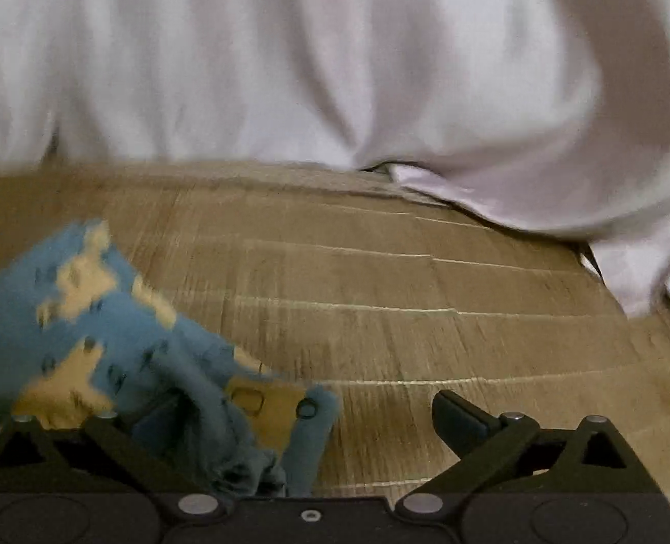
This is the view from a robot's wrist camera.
Operator: Which one is more in the foreground, pixel (237,138) or the pants at (102,348)?
Robot: the pants at (102,348)
Operator: Work out whether pixel (293,287) or pixel (489,451) is the more distant one.
Robot: pixel (293,287)
Operator: whats closer to the camera pixel (563,424) or pixel (220,148)
Robot: pixel (563,424)
Operator: Straight-line distance, the pants at (102,348) to pixel (220,148)?
Robot: 29.8 centimeters
Operator: Distance of pixel (369,77) from the lens?
Robot: 34.9 centimeters
Operator: How far away from the viewer does pixel (109,165) sit?
Robot: 35.7 centimeters
Operator: Between pixel (293,287) and pixel (563,424), how far is it?
Robot: 20.6 centimeters
